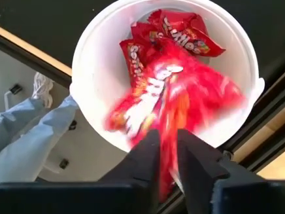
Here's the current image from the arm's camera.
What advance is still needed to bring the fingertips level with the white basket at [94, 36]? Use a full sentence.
The along-axis distance from the fingertips to the white basket at [94, 36] works out to 7.7 cm.

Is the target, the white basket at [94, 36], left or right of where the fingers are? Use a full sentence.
From the hand's current position, the white basket at [94, 36] is to the left.

